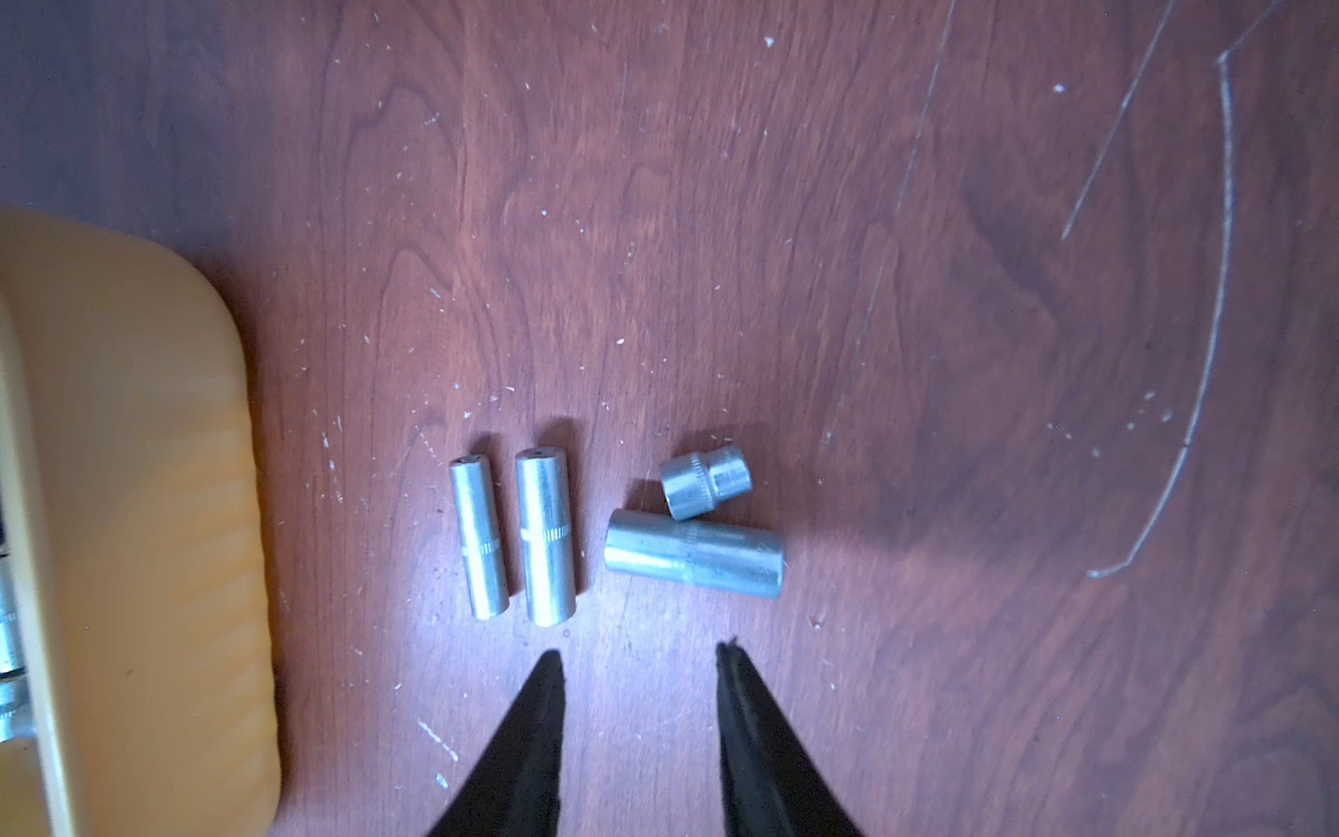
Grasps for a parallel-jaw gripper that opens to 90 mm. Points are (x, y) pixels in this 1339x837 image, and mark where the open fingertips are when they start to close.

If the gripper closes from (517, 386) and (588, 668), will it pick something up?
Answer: Yes

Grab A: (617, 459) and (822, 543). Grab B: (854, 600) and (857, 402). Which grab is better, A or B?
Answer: A

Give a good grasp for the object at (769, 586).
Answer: [[693, 606], [699, 400]]

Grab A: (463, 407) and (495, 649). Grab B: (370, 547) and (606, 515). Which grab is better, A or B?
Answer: A

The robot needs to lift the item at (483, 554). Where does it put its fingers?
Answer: [[480, 409], [499, 648]]

